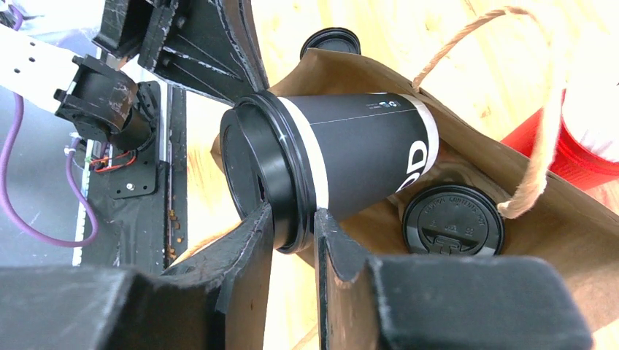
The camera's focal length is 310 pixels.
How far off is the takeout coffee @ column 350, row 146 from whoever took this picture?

0.153 m

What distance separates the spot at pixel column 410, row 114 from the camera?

0.186 m

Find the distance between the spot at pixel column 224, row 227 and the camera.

0.440 m

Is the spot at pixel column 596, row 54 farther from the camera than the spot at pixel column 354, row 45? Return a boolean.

false

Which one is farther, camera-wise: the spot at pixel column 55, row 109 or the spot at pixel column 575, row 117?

the spot at pixel column 55, row 109

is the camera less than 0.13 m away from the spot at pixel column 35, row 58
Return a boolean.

false

